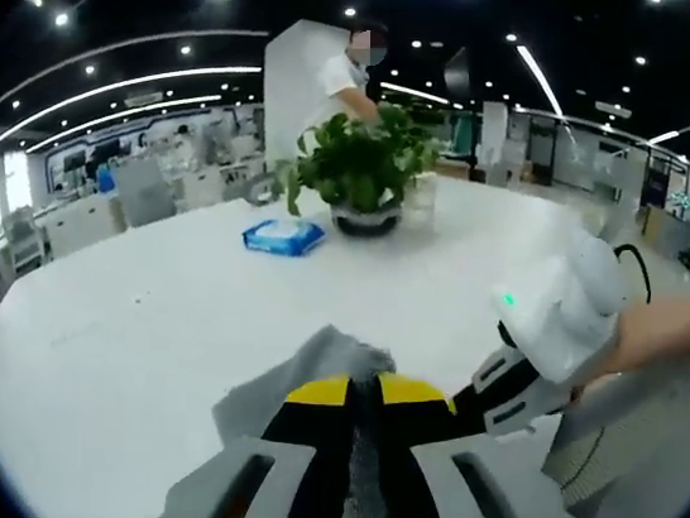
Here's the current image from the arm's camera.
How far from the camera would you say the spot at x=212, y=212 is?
about 34.9 inches
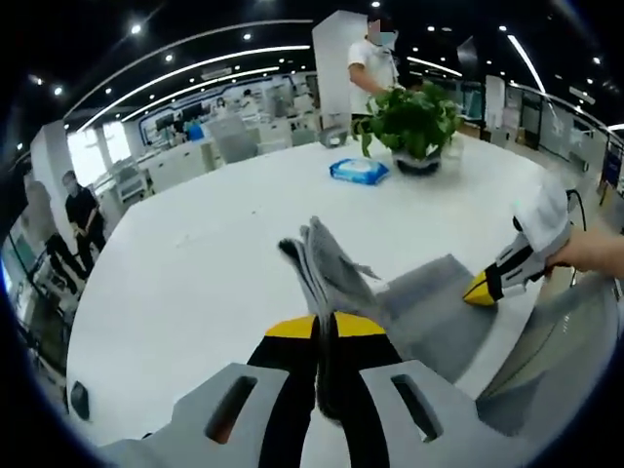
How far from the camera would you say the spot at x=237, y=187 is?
about 27.4 inches
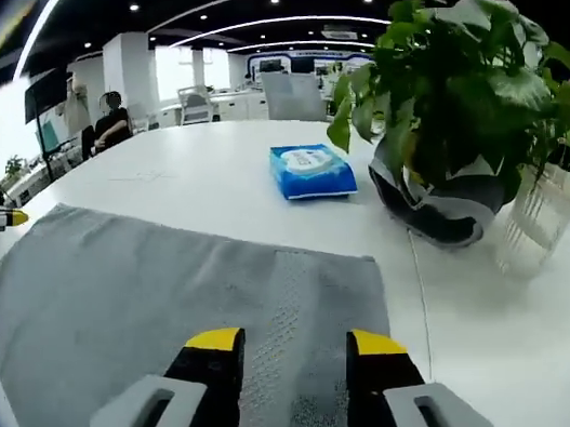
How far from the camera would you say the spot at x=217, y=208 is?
about 12.0 inches
